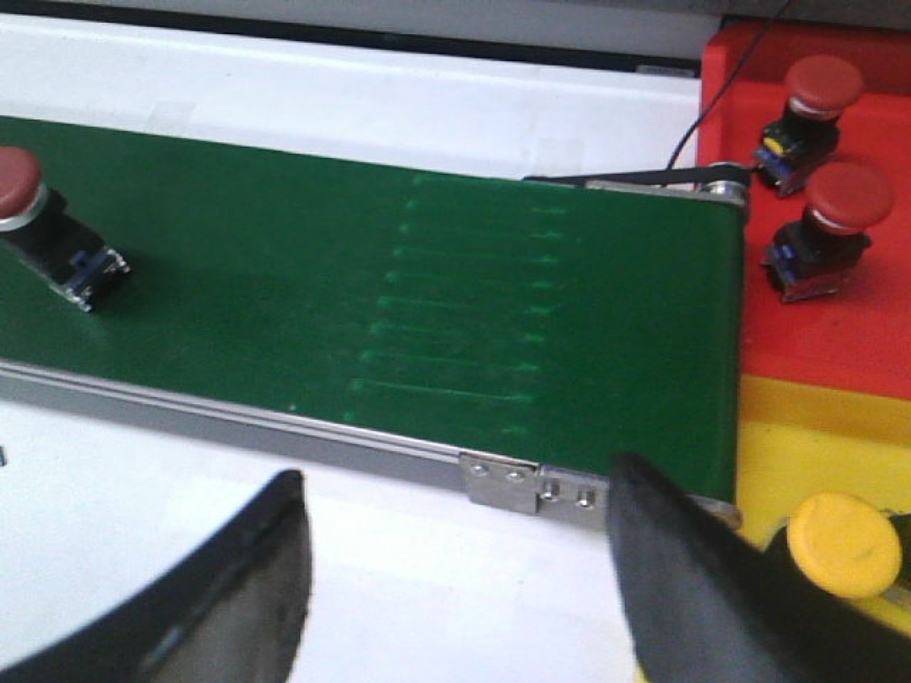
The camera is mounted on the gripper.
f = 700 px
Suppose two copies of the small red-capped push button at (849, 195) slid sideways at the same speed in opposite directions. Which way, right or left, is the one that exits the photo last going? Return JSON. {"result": "left"}
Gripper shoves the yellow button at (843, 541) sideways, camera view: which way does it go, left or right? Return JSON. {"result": "right"}
